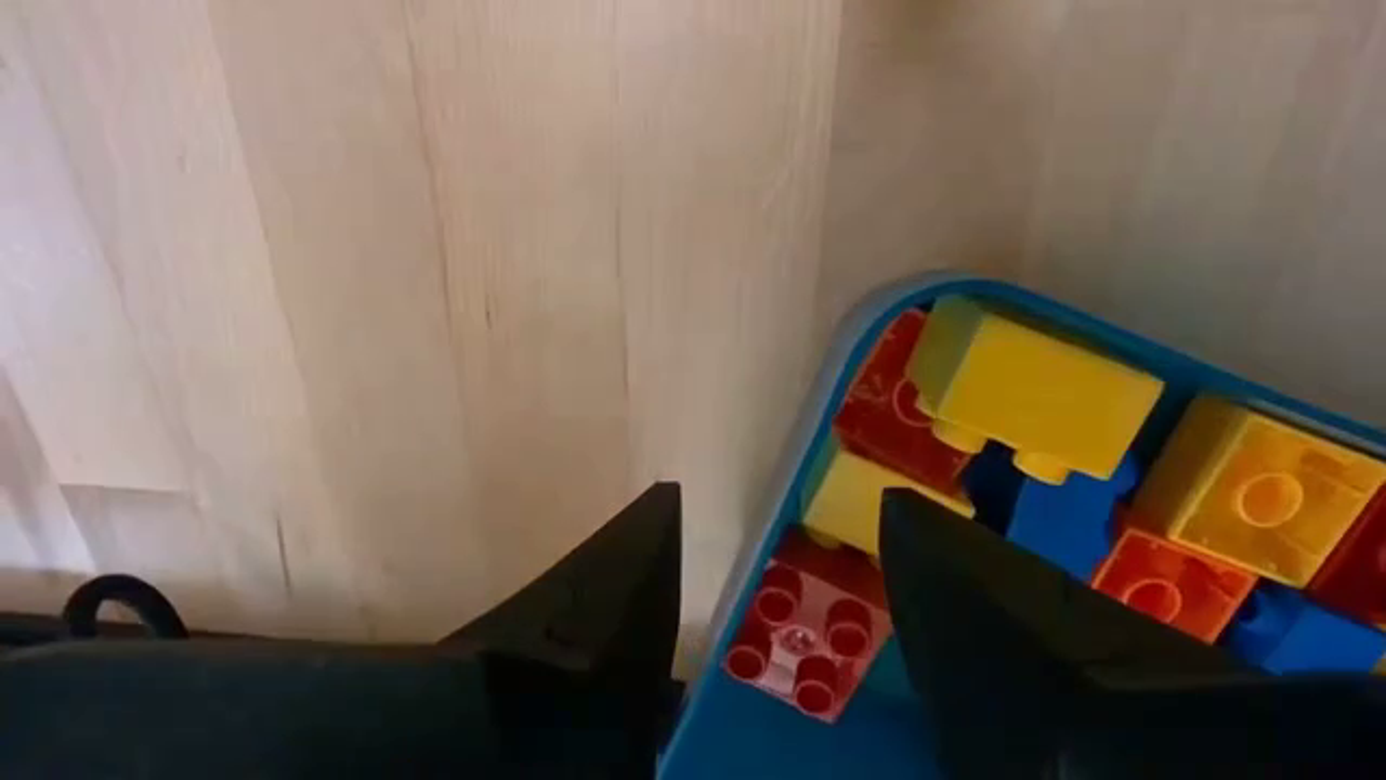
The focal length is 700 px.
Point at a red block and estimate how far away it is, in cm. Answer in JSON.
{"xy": [1166, 581], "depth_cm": 15.3}
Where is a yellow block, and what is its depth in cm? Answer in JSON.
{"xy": [1252, 495], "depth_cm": 13.8}
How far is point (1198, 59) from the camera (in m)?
0.141
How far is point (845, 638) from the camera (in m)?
0.147
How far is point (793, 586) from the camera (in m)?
0.145
